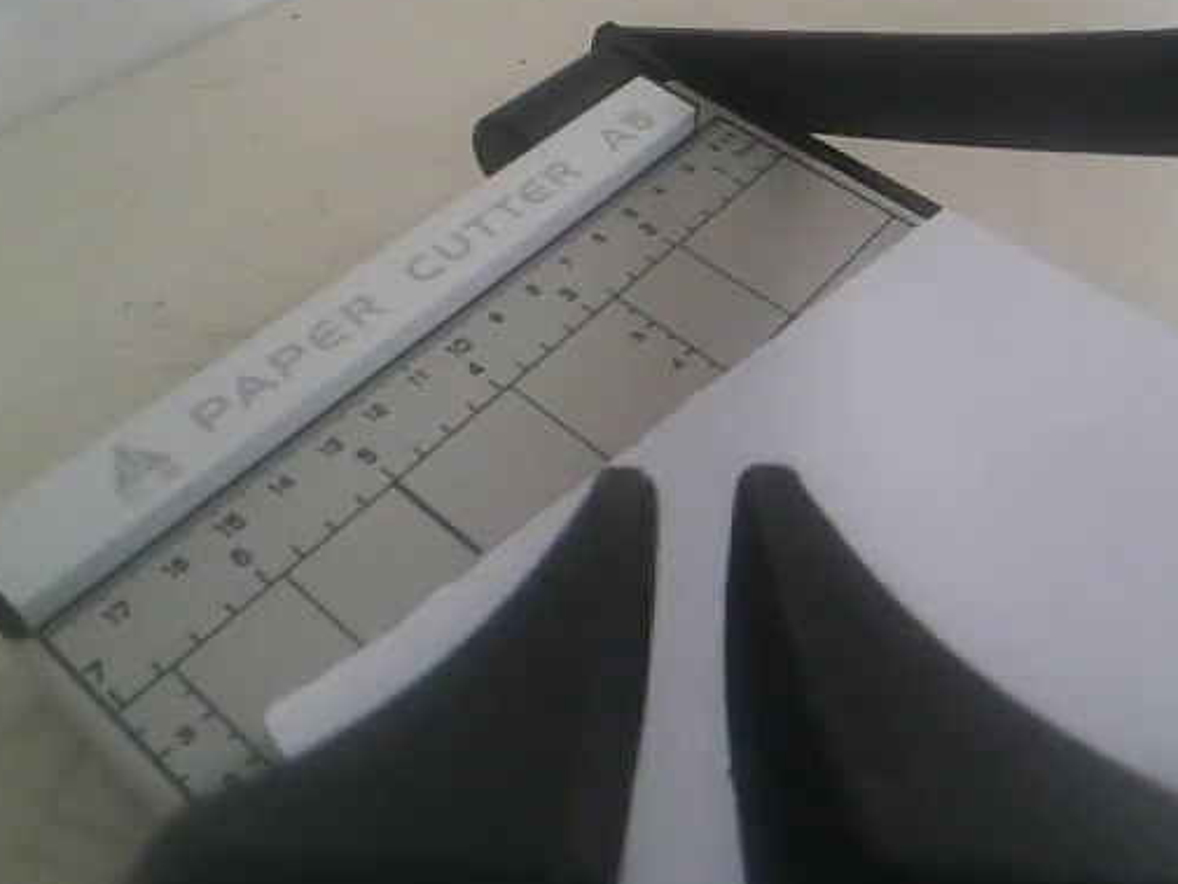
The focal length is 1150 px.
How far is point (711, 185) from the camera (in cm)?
25.2
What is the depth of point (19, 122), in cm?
30.8
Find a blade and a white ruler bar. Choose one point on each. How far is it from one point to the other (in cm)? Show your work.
Blade: at (1088, 90), depth ≈ 21.2 cm
White ruler bar: at (365, 351), depth ≈ 20.4 cm
Gap in the image plane ≈ 13.9 cm
Depth gap = 21.2 - 20.4 = 0.8 cm
Straight-line distance = √(gap in the image plane² + depth gap²) = √(13.9² + 0.8²) = 13.9 cm
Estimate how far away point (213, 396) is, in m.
0.19
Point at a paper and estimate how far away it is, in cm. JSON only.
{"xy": [1064, 457], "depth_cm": 21.3}
